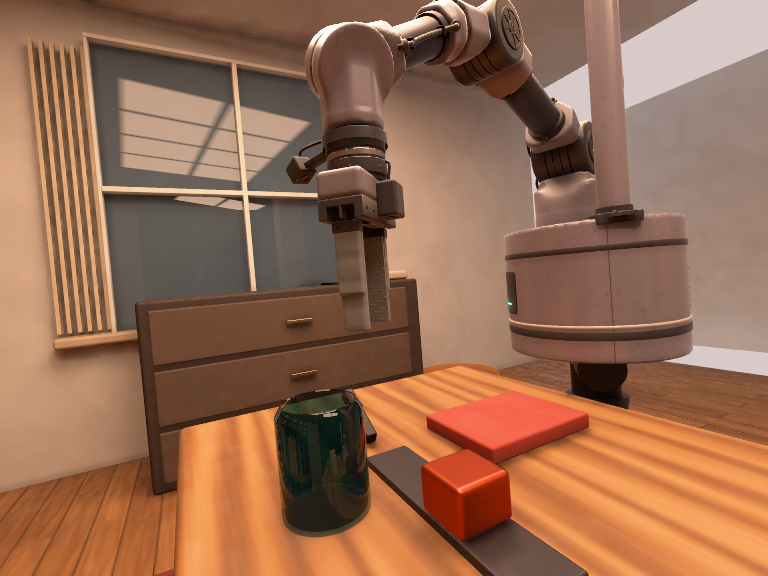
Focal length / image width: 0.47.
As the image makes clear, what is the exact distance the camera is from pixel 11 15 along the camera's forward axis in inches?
80.50

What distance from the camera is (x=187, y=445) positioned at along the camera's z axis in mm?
577

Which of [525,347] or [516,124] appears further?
[516,124]

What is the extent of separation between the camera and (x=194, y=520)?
385mm

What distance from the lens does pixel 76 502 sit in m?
1.84

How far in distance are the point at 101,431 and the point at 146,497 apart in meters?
0.64

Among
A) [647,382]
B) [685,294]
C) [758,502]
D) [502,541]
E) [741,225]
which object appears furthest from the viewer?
[741,225]

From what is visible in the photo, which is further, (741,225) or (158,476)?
(741,225)

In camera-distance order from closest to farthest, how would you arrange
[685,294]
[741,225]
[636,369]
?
[685,294] < [636,369] < [741,225]

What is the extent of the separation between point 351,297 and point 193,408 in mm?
1888

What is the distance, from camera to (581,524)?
334 millimetres

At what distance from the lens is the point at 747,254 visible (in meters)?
3.56

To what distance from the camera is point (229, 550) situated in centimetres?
33.7

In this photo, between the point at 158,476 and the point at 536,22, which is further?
the point at 536,22

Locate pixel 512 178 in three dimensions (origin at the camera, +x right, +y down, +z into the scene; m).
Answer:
(1.275, -1.087, 3.762)

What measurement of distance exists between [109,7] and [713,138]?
5.07m

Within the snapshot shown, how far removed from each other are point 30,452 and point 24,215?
1287 millimetres

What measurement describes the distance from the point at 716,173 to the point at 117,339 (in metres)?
5.21

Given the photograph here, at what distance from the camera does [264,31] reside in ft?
8.44

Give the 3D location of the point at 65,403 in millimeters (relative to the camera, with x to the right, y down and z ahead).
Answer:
(-1789, 649, 2130)

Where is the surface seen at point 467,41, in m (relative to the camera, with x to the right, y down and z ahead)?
(0.114, -0.338, 0.519)

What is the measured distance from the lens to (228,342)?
1.98 meters

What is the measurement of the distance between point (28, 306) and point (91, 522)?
1.20 m
